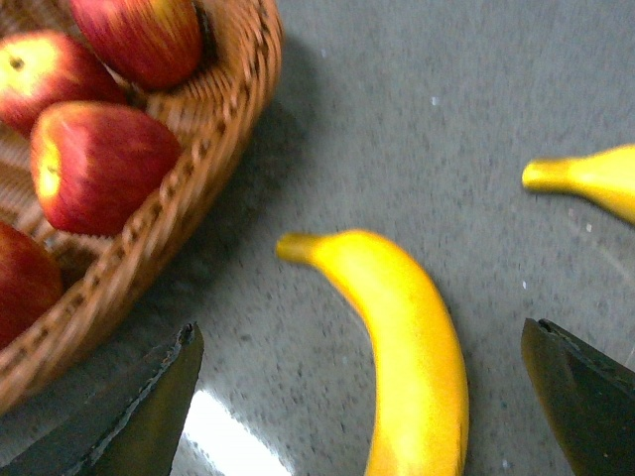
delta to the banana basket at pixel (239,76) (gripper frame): 4.7 cm left, 4.4 cm up, 13.0 cm forward
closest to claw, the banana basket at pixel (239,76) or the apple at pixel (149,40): the banana basket
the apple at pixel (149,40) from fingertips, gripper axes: 10.9 cm left, 5.8 cm up, 18.5 cm forward
